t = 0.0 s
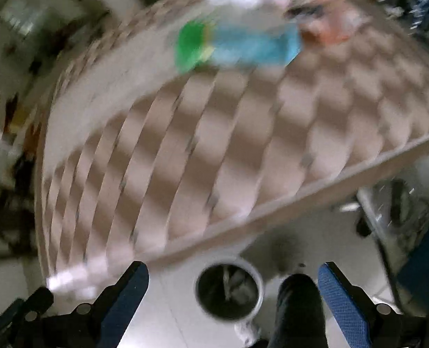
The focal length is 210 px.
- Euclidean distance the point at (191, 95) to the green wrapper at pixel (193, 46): 0.080 m
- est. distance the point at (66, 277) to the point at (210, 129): 0.380 m
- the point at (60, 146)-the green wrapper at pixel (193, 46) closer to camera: The green wrapper at pixel (193, 46)
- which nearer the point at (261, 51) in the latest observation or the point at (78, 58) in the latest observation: The point at (261, 51) in the latest observation
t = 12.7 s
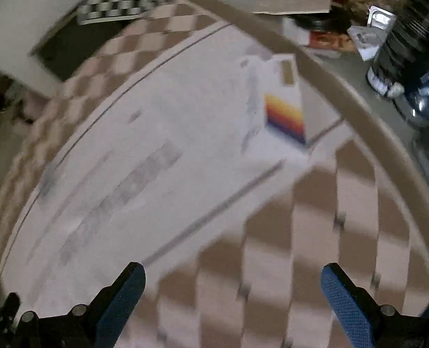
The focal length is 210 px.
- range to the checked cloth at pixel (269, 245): 0.196 m
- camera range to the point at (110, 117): 0.282 m
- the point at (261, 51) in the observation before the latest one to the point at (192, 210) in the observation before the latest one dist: 0.242 m
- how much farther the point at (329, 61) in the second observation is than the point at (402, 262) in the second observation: 0.072 m
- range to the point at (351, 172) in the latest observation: 0.192 m
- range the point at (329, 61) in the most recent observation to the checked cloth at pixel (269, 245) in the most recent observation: 0.244 m
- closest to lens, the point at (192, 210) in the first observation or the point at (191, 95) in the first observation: The point at (192, 210) in the first observation
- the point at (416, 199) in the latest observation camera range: 0.165 m
